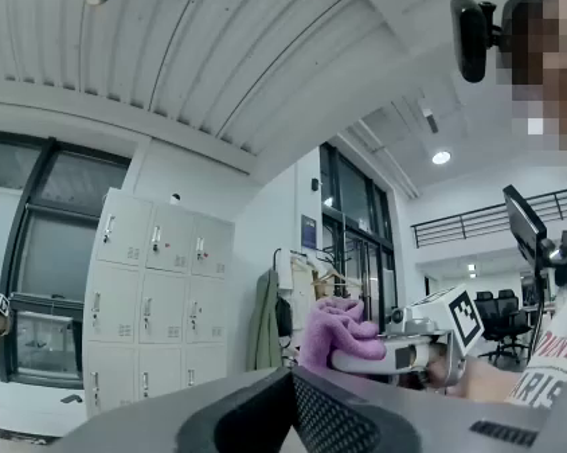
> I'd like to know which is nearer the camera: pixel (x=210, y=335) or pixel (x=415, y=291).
I'd say pixel (x=210, y=335).
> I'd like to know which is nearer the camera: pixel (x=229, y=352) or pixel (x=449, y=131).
I'd say pixel (x=229, y=352).
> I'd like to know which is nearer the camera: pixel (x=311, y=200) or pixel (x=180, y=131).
I'd say pixel (x=180, y=131).
